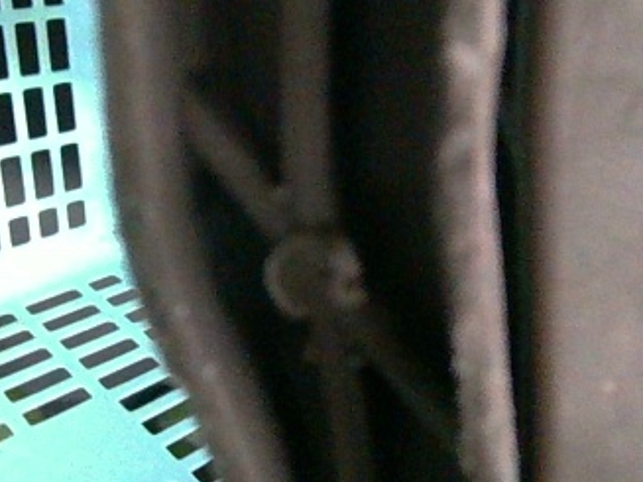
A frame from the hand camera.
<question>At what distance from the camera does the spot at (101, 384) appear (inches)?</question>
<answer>about 11.3 in</answer>
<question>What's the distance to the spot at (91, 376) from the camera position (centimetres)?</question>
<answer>about 28.9 cm</answer>
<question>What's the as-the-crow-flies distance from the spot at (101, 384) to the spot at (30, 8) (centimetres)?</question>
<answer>about 14.4 cm</answer>
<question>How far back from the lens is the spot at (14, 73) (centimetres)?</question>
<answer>about 30.0 cm</answer>
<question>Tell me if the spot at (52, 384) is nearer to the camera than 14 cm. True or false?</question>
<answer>false</answer>
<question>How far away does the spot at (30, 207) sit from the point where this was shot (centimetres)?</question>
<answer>about 32.8 cm</answer>
